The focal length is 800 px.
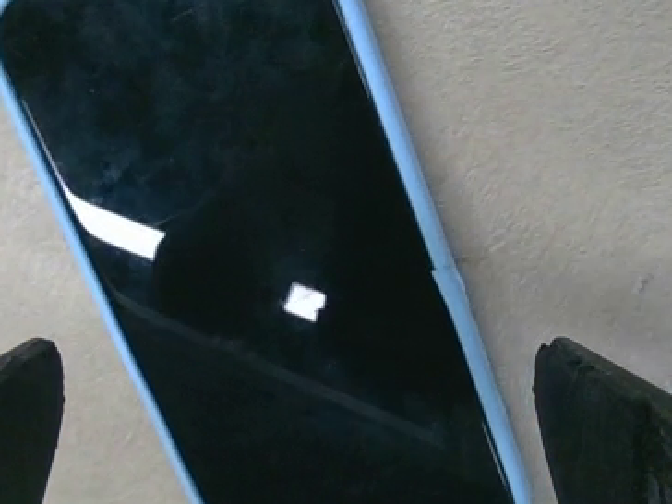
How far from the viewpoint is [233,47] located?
15.6 centimetres

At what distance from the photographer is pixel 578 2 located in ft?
0.496

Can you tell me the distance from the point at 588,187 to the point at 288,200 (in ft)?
0.195

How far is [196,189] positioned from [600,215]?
82 mm

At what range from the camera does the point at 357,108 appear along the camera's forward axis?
0.155 m

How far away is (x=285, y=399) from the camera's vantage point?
0.176 meters

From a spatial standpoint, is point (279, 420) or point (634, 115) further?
point (279, 420)

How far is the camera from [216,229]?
0.549ft

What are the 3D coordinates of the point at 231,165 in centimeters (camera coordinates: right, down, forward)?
(-2.1, -1.8, 16.3)

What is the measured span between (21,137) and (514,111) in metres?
0.107

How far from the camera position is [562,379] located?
5.32 inches

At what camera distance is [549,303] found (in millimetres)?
169

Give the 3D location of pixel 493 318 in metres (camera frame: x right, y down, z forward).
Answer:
(0.033, 0.014, 0.172)

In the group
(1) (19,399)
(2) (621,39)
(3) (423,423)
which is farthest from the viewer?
(3) (423,423)

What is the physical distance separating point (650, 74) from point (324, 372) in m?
0.088

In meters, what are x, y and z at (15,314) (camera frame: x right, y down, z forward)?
(-0.078, 0.015, 0.192)

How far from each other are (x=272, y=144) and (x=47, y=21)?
52 millimetres

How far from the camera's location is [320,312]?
169 millimetres

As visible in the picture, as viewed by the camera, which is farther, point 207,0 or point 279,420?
point 279,420

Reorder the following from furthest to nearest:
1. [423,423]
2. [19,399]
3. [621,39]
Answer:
1. [423,423]
2. [621,39]
3. [19,399]

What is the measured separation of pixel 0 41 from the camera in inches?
6.42

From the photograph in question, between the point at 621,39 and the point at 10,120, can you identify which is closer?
the point at 621,39

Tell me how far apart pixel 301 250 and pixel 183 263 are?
1.03 inches
